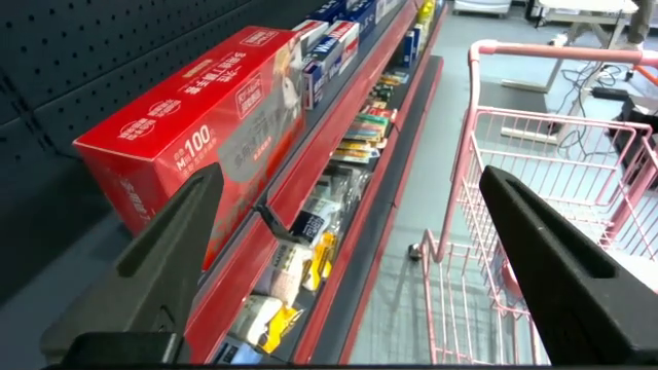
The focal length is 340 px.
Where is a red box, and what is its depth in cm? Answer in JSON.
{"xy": [220, 114], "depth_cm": 25.3}
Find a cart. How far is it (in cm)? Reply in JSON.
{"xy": [581, 176], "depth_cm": 167.8}
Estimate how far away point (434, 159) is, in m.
1.738
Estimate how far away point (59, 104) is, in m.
0.428
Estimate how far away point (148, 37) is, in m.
0.528
